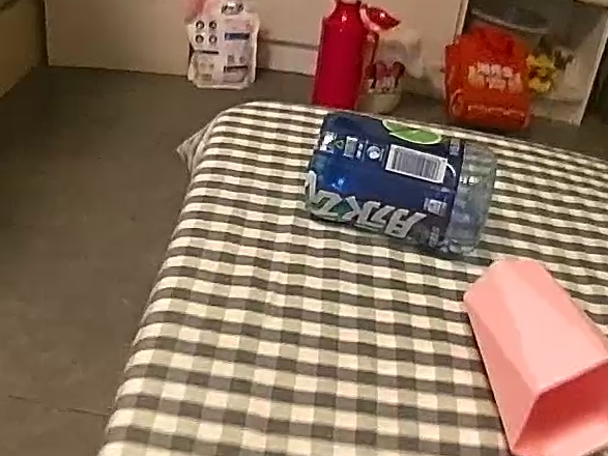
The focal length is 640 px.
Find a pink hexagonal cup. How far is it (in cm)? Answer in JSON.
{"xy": [563, 389], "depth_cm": 25.0}
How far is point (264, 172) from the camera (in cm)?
44.7
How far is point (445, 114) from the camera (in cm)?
173.7
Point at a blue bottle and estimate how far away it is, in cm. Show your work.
Pixel: (408, 182)
Edges: (310, 156), (488, 206)
Apparent span = √((488 − 310)² + (206 − 156)²) = 185 px
Real span ≈ 11.0 cm
Distance from the camera = focal length × real span ÷ apparent span = 640 × 11.0 ÷ 185 = 38.1 cm
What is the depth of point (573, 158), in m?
0.523
